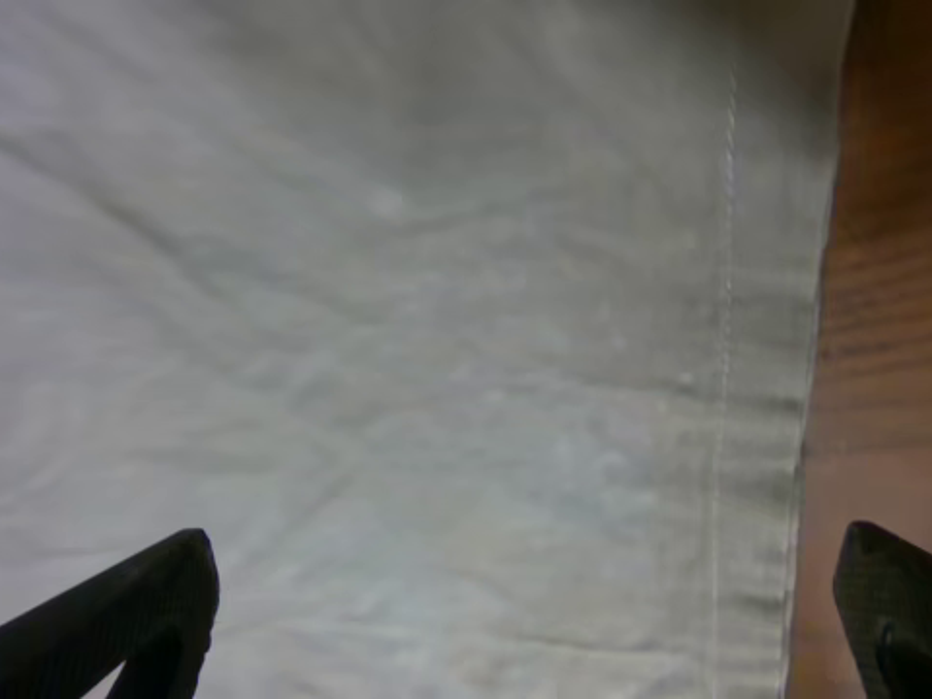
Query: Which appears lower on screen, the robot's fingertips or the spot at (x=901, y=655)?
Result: The spot at (x=901, y=655)
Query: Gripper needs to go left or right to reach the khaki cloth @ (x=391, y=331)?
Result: Left
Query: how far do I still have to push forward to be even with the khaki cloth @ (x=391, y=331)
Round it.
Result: Approximately 3 in
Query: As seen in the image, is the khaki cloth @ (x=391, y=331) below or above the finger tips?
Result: Above
